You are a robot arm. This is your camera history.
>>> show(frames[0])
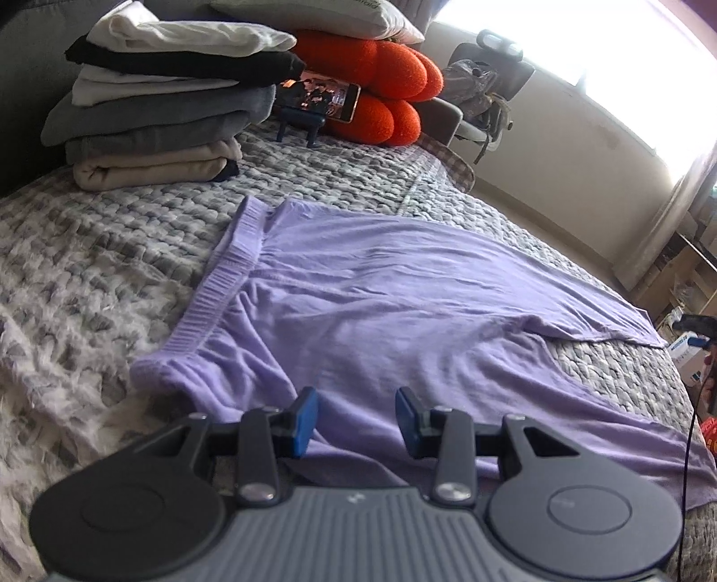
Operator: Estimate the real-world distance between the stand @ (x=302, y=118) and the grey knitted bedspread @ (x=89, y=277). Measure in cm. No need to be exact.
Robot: 42
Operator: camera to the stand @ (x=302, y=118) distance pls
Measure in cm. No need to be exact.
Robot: 47
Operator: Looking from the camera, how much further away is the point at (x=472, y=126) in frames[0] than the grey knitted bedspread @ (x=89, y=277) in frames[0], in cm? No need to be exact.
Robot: 114
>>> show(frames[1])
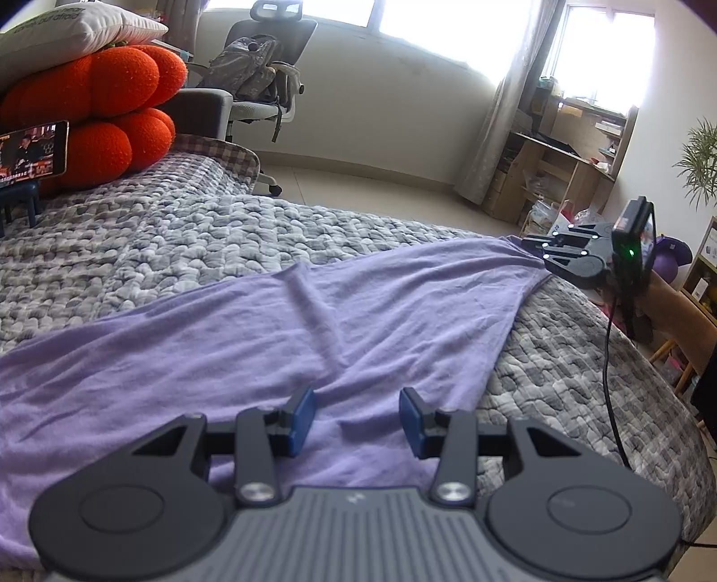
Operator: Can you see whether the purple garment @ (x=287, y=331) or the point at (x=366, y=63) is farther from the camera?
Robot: point at (x=366, y=63)
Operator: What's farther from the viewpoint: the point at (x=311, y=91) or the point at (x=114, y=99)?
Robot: point at (x=311, y=91)
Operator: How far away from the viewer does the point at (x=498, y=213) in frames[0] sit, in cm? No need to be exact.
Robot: 49
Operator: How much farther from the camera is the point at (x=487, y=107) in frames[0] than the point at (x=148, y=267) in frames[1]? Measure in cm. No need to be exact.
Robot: 113
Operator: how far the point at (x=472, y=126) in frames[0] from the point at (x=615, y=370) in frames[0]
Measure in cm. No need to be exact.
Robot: 144
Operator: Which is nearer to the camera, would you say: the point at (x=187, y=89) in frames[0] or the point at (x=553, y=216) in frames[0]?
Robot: point at (x=187, y=89) in frames[0]
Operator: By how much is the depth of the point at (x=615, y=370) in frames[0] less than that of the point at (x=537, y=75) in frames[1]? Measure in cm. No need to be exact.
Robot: 151
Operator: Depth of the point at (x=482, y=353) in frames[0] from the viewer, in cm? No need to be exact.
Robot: 22
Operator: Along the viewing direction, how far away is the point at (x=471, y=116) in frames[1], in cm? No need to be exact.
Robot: 210
